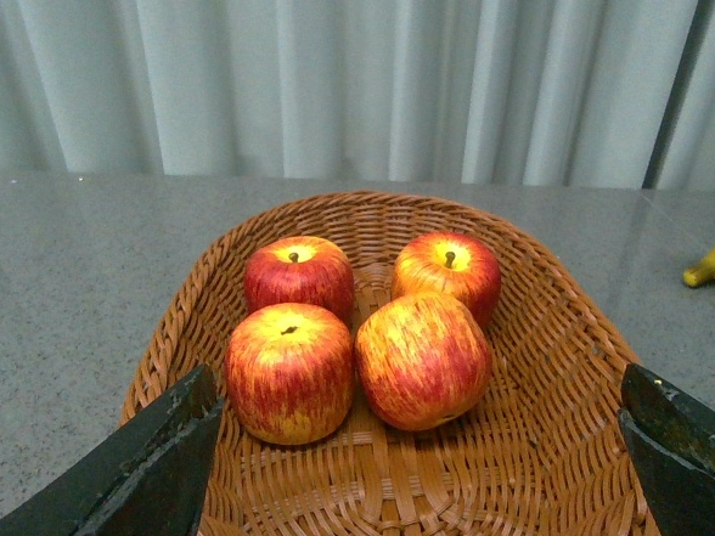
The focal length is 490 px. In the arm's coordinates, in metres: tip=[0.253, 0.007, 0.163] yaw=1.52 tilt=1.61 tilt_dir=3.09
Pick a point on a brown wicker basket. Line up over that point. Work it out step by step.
Brown wicker basket: pixel (551, 300)
Spot straight below the gripper: below the image
Offset right in the image ~ 0.109 m
Offset up in the image ~ 0.178 m
Image right, in the arm's axes = (cos(yaw), sin(yaw)) = (cos(1.52), sin(1.52)) = (0.051, 0.999)
Image up, in the arm's axes = (-sin(yaw), cos(yaw)) = (-0.999, 0.051)
Move = offset right * image right + offset up * image up = 0.109 * (0.051, 0.999) + 0.178 * (-0.999, 0.051) = (-0.172, 0.118) m
New position = tip + move = (0.253, 0.007) + (-0.172, 0.118) = (0.081, 0.125) m
Distance to move = sqrt((-0.172)**2 + 0.118**2) = 0.209 m
Lined up to begin with (within 0.02 m)? 0.209 >= 0.02, so no
